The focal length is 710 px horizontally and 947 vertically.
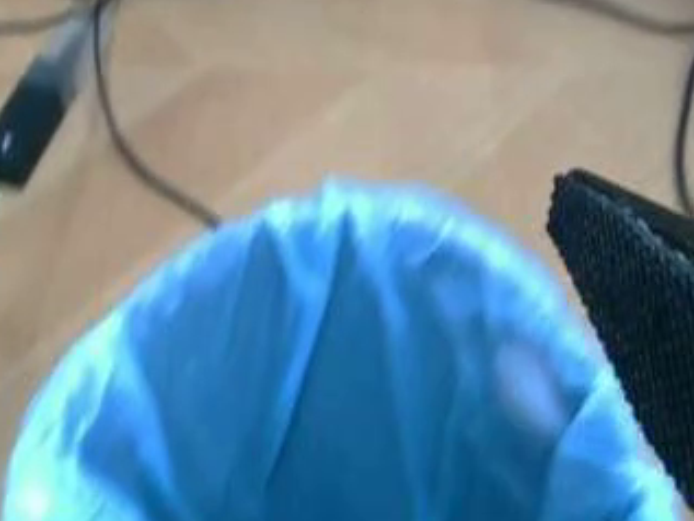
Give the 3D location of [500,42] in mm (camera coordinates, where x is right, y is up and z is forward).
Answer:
(162, 178, 802)

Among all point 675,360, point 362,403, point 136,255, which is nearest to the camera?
point 675,360

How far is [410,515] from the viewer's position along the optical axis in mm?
420

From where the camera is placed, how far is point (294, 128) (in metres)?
0.726

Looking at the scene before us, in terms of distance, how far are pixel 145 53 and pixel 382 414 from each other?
0.530m

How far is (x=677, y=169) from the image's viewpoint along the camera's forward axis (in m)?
0.705

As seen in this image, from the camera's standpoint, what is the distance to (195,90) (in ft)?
2.477

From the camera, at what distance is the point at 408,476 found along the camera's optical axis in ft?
1.322

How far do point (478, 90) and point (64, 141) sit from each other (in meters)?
0.433

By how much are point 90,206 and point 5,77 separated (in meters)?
0.214

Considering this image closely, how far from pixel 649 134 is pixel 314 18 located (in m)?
0.351

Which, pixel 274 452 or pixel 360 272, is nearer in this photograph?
pixel 360 272

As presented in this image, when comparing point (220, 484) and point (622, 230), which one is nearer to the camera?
point (622, 230)

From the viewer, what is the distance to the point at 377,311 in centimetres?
34.6

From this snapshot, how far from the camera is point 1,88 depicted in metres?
0.756

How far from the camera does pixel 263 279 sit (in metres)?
0.336

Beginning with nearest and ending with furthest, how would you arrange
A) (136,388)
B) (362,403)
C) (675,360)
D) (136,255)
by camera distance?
(675,360), (136,388), (362,403), (136,255)

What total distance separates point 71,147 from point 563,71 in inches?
20.26

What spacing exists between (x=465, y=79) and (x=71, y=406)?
0.570m

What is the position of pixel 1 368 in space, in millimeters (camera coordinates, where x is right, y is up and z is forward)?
(-291, -71, 568)

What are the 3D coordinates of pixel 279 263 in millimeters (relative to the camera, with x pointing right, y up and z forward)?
(-32, -1, 334)

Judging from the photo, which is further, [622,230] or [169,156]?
[169,156]

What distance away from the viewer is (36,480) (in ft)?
0.862
